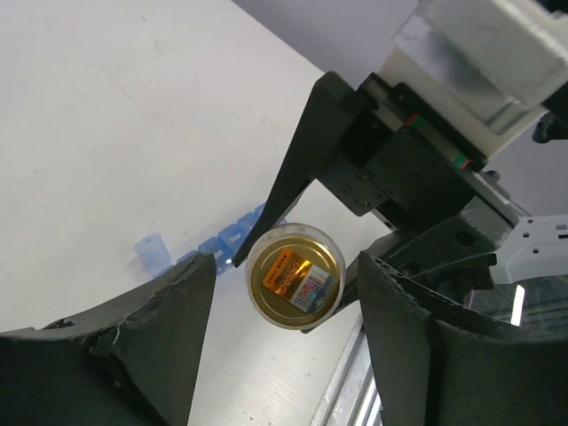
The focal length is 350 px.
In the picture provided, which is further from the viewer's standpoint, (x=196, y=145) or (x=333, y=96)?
(x=196, y=145)

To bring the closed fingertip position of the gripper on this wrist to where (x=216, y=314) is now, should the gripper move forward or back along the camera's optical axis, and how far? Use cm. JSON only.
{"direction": "forward", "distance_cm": 23.3}

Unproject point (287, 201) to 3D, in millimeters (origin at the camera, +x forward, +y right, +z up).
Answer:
(182, 1, 8)

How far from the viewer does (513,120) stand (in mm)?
93

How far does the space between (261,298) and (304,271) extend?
0.069ft

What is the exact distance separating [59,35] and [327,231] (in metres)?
0.438

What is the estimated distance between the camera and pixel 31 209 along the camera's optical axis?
14.03 inches

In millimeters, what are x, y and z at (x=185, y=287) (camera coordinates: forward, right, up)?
(108, -31, -22)

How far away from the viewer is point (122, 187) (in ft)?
1.315

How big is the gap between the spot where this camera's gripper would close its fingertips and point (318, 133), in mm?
58

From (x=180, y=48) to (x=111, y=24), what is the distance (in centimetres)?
9.7

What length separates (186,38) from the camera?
20.84 inches

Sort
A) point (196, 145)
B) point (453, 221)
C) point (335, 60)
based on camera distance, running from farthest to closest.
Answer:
point (335, 60) → point (196, 145) → point (453, 221)

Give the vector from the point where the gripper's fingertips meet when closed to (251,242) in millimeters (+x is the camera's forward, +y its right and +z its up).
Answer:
(48, -19, 3)

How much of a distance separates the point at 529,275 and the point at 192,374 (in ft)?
1.180

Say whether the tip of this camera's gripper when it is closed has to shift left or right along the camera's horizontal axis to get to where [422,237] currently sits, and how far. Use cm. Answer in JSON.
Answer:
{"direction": "right", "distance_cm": 6.2}

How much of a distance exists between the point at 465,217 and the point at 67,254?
36.5 centimetres

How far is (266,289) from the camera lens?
0.467 ft

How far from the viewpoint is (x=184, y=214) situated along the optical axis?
0.415 metres

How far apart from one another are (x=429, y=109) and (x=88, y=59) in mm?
472

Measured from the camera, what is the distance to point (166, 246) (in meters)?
0.391

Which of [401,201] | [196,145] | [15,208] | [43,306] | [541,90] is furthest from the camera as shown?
[196,145]

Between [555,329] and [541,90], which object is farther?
[555,329]

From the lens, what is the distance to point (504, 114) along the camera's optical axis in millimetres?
92

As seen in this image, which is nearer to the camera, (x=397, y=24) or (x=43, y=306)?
(x=43, y=306)

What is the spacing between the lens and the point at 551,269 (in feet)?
1.098

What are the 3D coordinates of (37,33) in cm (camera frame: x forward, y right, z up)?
(44.0, -31.6, 23.4)
